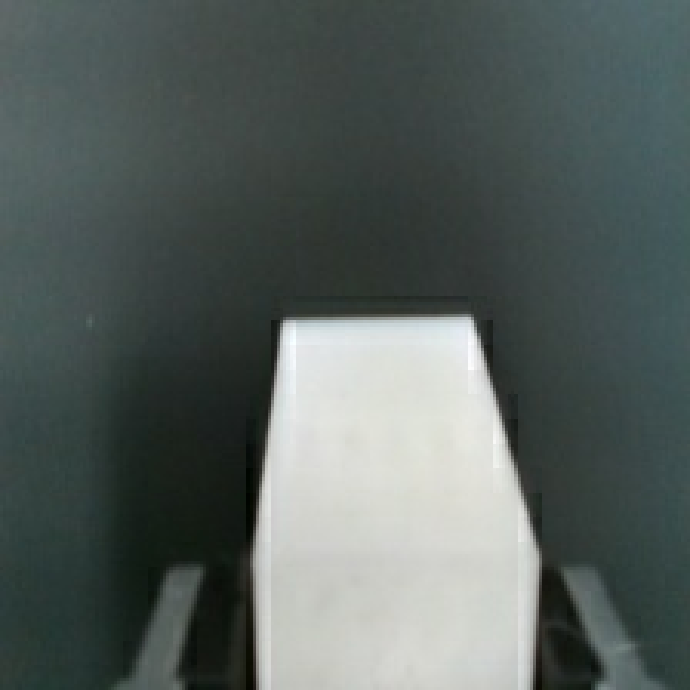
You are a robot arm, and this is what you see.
- Guess how far the spot at (x=81, y=244) is from the lens.
- 8.8 cm.
- how far away is the spot at (x=324, y=368) from the camera in this shot
- 7.5 cm.
- Please verify whether the lens is less than 5 cm from the spot at (x=226, y=241). Write 1 for yes and 0 for no.
- 0
- Can you estimate how far the spot at (x=226, y=241) is from the spot at (x=324, y=368)?
- 2.6 cm.
